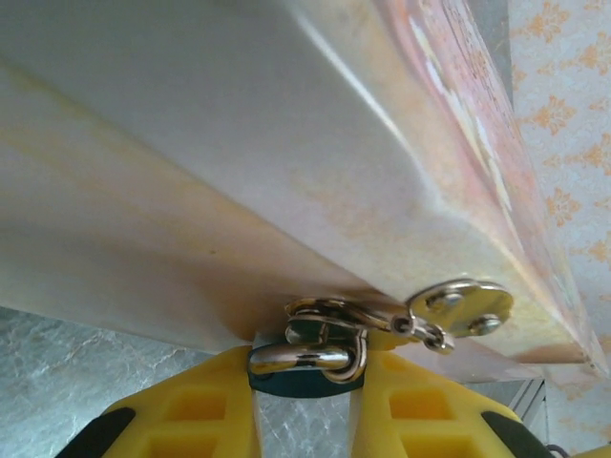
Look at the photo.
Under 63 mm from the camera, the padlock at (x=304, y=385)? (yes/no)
No
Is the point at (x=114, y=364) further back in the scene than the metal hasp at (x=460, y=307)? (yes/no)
Yes
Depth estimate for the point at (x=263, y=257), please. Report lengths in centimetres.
The point at (x=263, y=257) sits about 6.3 cm away.
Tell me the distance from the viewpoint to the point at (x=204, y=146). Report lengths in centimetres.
Roughly 4.4 cm.
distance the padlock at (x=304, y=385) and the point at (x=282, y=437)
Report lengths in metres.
It comes to 0.144 m.
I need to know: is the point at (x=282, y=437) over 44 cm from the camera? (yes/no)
No
